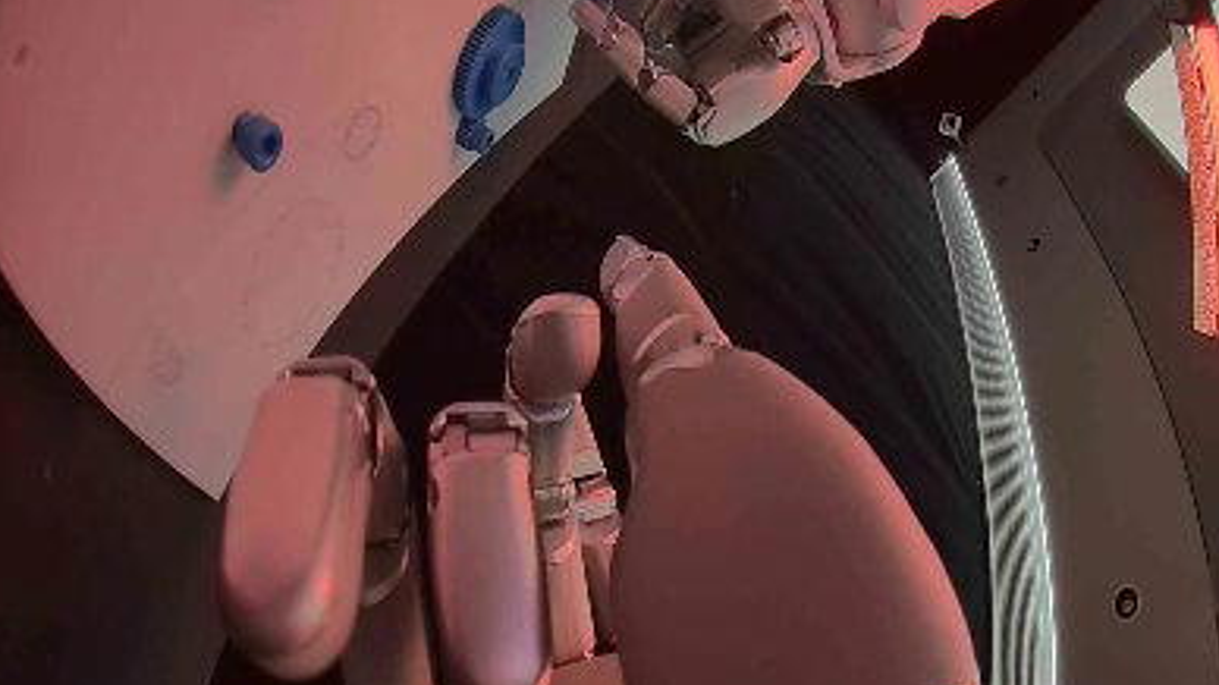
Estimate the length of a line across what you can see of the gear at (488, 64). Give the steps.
Actual span: about 5.4 cm
Edge pixels: (488, 10), (488, 114)
Span in pixels = 114 - 10 = 104 px
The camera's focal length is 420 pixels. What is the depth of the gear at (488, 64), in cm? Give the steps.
Depth = focal length * actual span / span in pixels = 420 * 5.4 / 104 = 21.8 cm
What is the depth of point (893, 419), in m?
1.293
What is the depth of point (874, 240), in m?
1.654
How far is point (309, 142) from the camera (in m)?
0.127
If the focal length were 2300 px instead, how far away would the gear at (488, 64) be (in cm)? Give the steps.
Depth = focal length * actual span / span in pixels = 2300 * 5.4 / 104 = 119.4 cm
